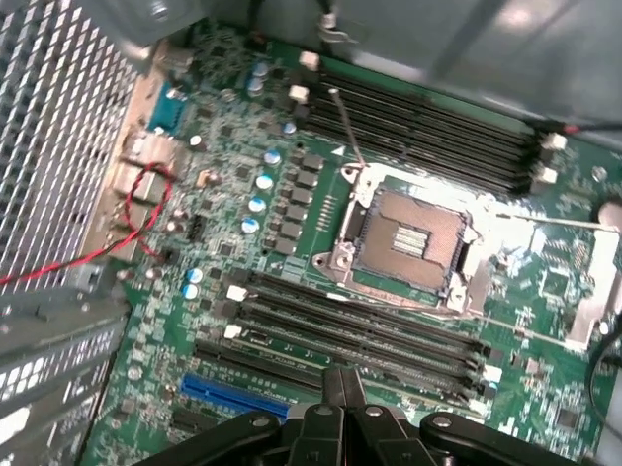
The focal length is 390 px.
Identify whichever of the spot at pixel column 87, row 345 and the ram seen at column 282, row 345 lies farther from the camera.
the ram seen at column 282, row 345
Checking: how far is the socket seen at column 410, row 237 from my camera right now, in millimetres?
230 millimetres
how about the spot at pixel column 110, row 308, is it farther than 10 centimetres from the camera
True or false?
true
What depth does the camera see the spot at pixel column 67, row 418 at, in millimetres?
191 millimetres
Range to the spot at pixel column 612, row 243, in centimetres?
18.2 centimetres
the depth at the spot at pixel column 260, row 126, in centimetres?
23.3 centimetres
